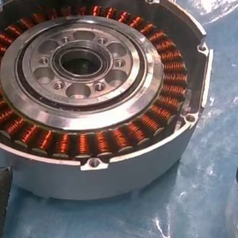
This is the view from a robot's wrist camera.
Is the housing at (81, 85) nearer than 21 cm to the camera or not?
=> yes
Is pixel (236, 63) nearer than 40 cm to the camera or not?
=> yes
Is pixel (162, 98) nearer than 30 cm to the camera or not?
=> yes
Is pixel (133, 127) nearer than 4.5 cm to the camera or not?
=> no
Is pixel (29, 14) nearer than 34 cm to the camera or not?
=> yes
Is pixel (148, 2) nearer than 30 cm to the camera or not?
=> yes
